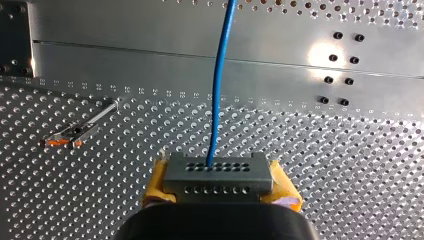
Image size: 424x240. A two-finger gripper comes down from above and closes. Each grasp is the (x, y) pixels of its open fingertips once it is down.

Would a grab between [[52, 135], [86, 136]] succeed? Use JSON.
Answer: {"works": false, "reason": "too_narrow"}

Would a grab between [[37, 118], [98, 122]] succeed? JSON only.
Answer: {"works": false, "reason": "slips"}

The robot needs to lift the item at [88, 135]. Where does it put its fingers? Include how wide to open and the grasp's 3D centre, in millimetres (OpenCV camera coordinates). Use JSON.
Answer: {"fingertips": [[68, 120], [70, 148]], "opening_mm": 30, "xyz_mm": [-146, 7, 308]}

